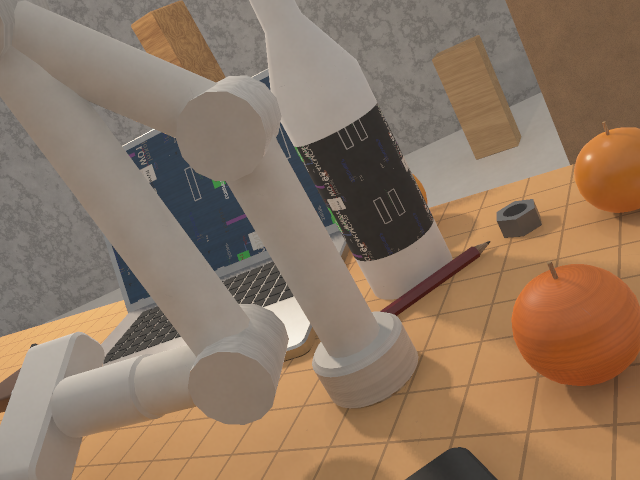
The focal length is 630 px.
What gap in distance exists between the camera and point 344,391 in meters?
0.414

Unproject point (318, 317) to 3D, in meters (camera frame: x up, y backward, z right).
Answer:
(-0.050, -0.410, -0.001)

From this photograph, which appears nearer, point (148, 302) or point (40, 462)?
point (40, 462)

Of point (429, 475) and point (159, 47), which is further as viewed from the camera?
point (159, 47)

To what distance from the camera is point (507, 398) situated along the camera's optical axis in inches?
14.22

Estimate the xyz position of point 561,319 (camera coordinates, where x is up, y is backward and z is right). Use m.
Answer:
(-0.039, -0.313, 0.119)

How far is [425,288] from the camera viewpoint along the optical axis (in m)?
0.509

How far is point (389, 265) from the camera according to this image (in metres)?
0.519

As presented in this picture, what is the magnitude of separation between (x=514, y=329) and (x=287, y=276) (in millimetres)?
142

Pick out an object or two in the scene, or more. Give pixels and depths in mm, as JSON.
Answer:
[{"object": "nut", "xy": [518, 218], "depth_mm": 515}]

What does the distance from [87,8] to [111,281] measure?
68.68 inches

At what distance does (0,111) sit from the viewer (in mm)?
3891

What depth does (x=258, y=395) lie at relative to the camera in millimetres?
371

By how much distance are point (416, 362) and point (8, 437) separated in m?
0.288

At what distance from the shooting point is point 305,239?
0.390m

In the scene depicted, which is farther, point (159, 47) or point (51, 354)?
point (159, 47)

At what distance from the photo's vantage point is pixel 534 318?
323 mm

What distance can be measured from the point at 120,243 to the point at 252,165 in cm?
9.0
